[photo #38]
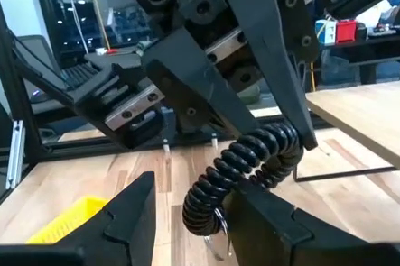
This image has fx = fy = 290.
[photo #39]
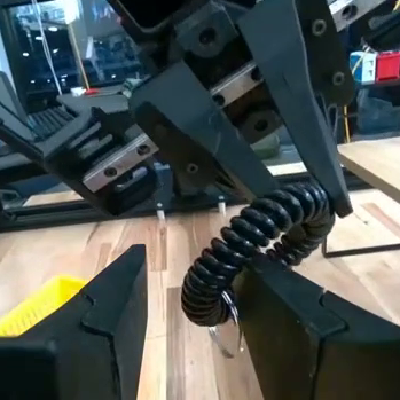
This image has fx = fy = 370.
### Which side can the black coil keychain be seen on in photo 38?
right

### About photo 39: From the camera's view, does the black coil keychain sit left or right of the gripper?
right

